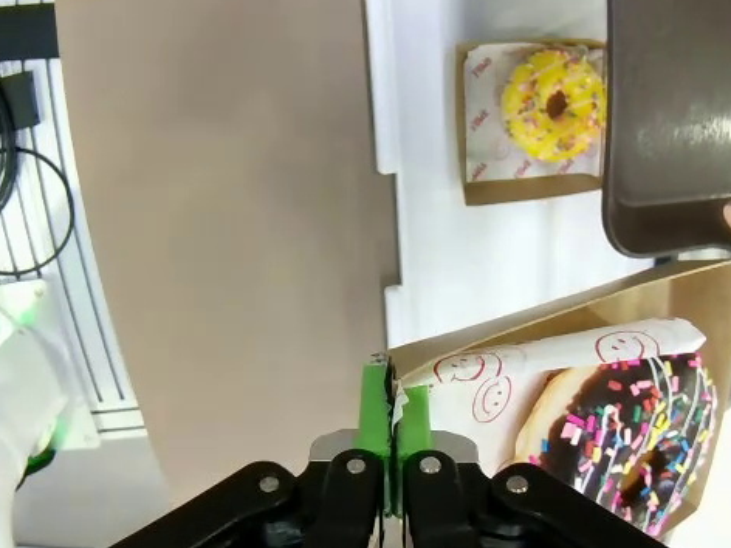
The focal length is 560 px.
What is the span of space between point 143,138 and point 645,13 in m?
0.361

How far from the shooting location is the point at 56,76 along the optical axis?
1.615 feet

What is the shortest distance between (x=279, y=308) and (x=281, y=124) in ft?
0.522

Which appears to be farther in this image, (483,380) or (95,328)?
(95,328)

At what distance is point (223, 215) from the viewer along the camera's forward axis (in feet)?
1.463

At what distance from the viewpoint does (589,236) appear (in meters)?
0.513

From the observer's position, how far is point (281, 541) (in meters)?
0.098

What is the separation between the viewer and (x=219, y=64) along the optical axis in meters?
0.400

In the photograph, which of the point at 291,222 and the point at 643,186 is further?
the point at 291,222

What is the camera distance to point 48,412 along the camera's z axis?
0.568 meters

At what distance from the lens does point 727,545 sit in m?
0.882

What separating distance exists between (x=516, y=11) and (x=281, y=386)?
1.279 feet

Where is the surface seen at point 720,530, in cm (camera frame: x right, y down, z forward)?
(67.4, 49.7, 84.4)

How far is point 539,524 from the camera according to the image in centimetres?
8.8

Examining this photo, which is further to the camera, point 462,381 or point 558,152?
point 558,152

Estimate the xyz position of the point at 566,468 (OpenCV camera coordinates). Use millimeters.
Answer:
(63, 61, 162)

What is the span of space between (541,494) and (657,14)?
25.4 centimetres

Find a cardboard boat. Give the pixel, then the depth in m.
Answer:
[662, 294], 0.182 m
